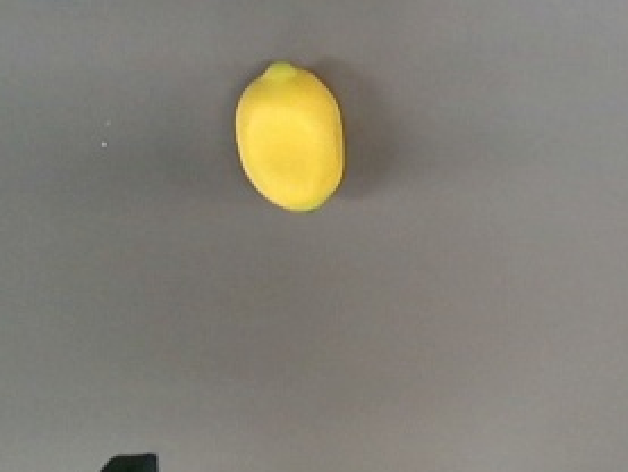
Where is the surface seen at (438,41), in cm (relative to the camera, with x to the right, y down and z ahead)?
(7.6, -11.8, 52.4)

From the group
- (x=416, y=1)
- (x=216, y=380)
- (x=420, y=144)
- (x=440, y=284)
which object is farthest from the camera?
(x=216, y=380)

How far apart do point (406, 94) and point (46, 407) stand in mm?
343

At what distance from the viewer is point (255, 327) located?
2.042 feet

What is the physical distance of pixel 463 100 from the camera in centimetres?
53.6

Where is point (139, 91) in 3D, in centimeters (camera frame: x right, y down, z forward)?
(-10.7, -9.1, 57.0)

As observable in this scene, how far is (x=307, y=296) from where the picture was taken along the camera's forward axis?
60.7 centimetres

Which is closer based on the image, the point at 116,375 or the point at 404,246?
the point at 404,246

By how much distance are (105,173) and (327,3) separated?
184mm

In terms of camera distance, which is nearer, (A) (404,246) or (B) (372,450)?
(A) (404,246)

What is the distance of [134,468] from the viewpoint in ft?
0.525

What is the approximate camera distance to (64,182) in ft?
1.977

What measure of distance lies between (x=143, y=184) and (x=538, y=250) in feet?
0.851

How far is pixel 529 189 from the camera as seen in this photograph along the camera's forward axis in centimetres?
55.1

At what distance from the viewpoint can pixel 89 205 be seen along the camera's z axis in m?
0.606

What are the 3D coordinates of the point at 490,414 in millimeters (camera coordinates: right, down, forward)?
(125, 125, 620)

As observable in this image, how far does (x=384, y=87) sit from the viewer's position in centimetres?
54.2

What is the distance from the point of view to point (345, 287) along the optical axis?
1.968 feet

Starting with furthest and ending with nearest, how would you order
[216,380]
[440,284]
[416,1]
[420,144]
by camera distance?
[216,380] > [440,284] > [420,144] > [416,1]

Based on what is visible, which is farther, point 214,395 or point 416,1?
point 214,395

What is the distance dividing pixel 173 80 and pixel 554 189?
0.818 ft

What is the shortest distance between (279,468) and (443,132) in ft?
0.914

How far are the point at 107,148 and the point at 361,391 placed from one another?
0.235 metres
